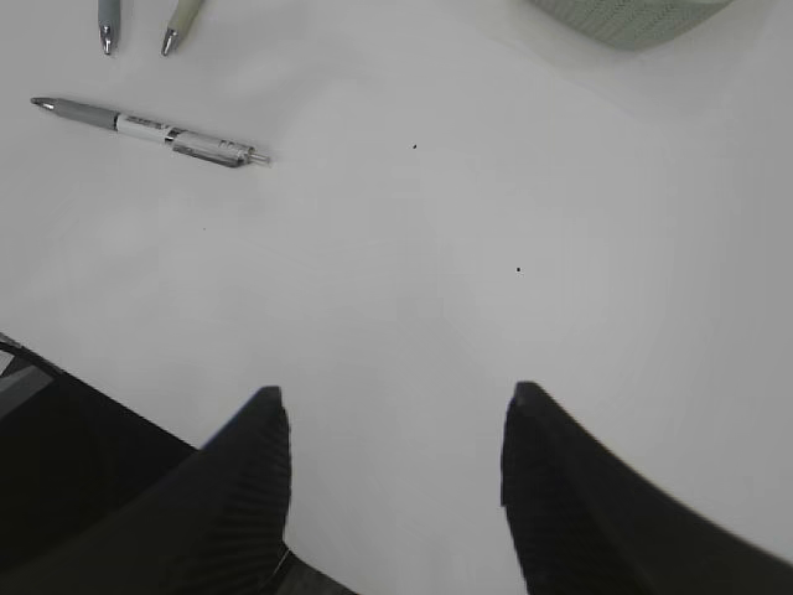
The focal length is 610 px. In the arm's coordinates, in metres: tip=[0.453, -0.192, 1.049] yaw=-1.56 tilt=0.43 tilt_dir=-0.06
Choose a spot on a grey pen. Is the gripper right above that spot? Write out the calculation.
Grey pen: pixel (213, 149)
Going straight down, the gripper lands at: (372, 313)
Offset right in the image ≈ -0.100 m
Offset up in the image ≈ 0.105 m
Image right, in the arm's axes = (cos(yaw), sin(yaw)) = (cos(-1.56), sin(-1.56)) = (0.011, -1.000)
Image up, in the arm's axes = (-sin(yaw), cos(yaw)) = (1.000, 0.011)
Move = offset right × image right + offset up × image up = -0.100 × (0.011, -1.000) + 0.105 × (1.000, 0.011) = (0.104, 0.101) m
New position = tip + move = (0.453, -0.192) + (0.104, 0.101) = (0.557, -0.091) m
Length of the move = √(0.104² + 0.101²) = 0.145 m
Lined up (within 0.02 m)? 0.145 ≥ 0.02, so no
